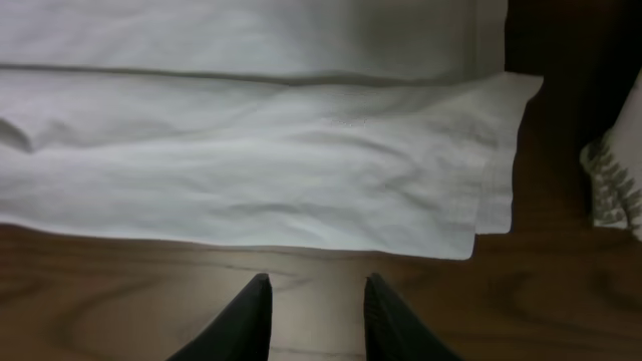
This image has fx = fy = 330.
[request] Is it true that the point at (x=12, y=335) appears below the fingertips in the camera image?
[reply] yes
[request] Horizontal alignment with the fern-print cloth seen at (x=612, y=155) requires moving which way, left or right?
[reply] right
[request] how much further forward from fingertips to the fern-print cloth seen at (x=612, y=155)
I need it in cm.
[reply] ~11.1 cm
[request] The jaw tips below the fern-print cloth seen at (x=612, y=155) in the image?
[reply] yes
